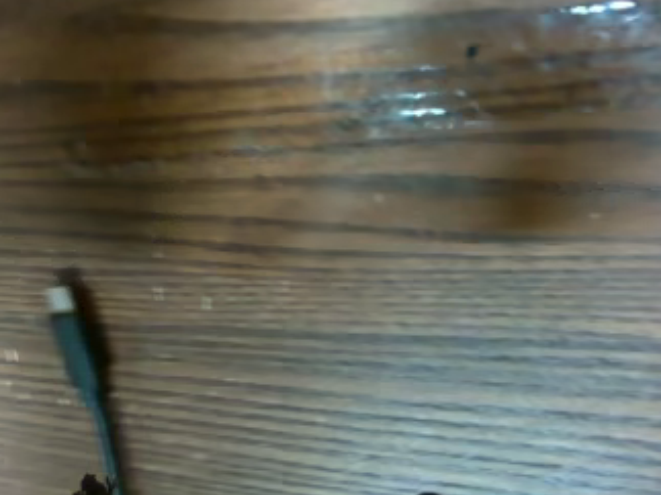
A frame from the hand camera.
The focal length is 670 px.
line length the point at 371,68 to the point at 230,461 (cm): 10.1
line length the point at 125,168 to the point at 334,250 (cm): 5.3
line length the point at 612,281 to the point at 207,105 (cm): 9.0
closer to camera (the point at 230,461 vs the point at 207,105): point at 207,105
